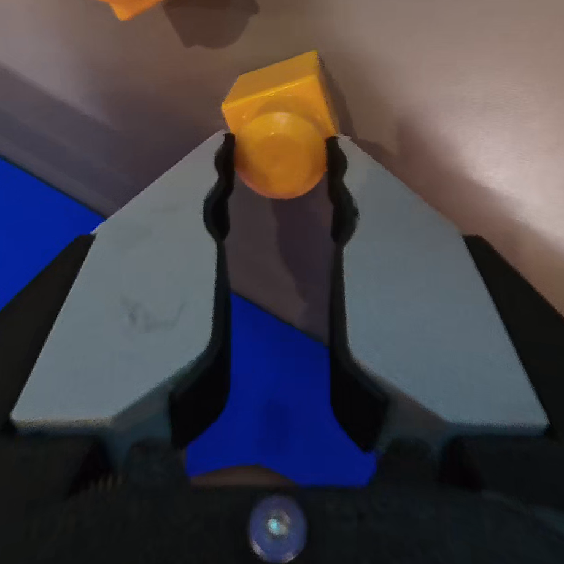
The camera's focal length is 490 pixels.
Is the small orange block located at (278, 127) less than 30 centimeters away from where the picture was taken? Yes.
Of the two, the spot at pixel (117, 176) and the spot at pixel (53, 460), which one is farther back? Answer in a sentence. From the camera's viewpoint, the farther of the spot at pixel (117, 176) and the spot at pixel (53, 460) is the spot at pixel (117, 176).
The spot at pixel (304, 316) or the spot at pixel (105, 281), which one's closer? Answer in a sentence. When the spot at pixel (105, 281) and the spot at pixel (304, 316) are compared by distance to the camera, the closer is the spot at pixel (105, 281).
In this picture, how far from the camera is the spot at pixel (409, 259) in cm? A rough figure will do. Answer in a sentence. The distance from the camera to the spot at pixel (409, 259) is 9 centimeters.
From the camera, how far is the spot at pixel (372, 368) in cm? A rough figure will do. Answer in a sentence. The spot at pixel (372, 368) is at a depth of 7 centimeters.
